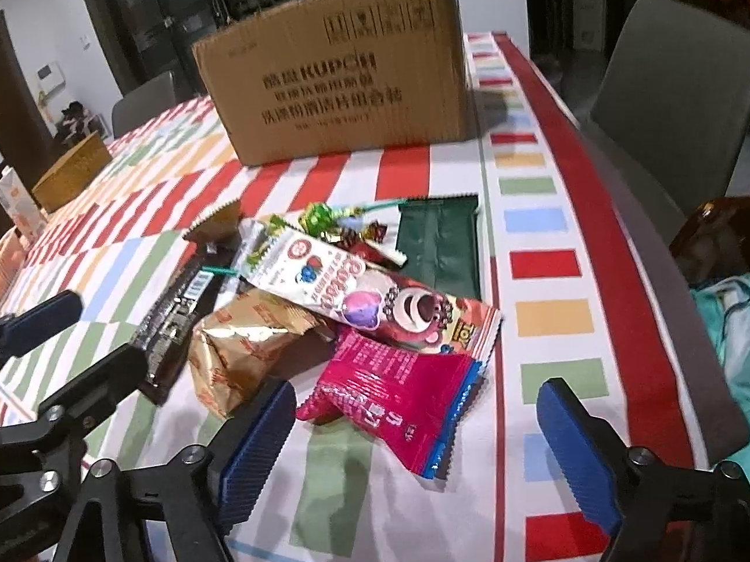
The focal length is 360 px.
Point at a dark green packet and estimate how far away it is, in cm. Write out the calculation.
Pixel: (438, 241)
Endpoints: (398, 250), (477, 247)
Size in pixels = √((477 − 398)² + (250 − 247)²) = 79 px
Physical size ≈ 4.6 cm
Distance from the camera = focal length × physical size / size in pixels = 360 × 4.6 / 79 = 21.0 cm
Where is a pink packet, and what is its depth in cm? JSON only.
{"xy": [409, 398], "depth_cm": 13.3}
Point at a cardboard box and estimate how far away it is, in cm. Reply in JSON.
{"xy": [361, 65], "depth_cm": 24.0}
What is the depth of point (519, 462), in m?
0.13
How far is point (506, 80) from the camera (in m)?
0.38
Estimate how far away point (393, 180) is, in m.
0.27
